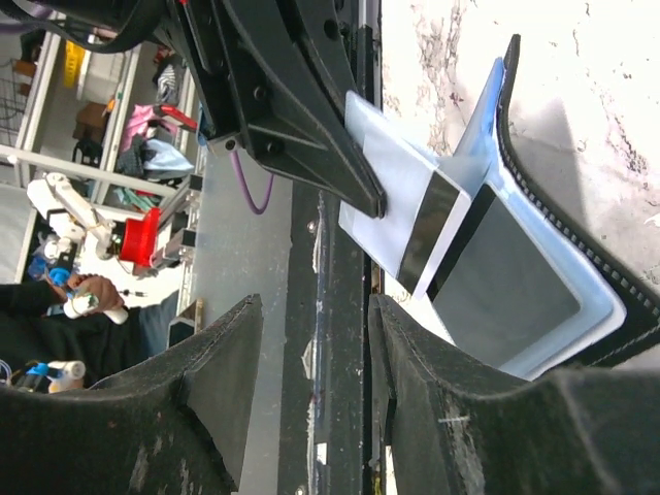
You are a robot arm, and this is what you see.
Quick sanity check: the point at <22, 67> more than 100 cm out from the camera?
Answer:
yes
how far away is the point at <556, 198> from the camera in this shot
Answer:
20.8 cm or so.
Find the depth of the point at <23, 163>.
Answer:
170.8 cm or so.
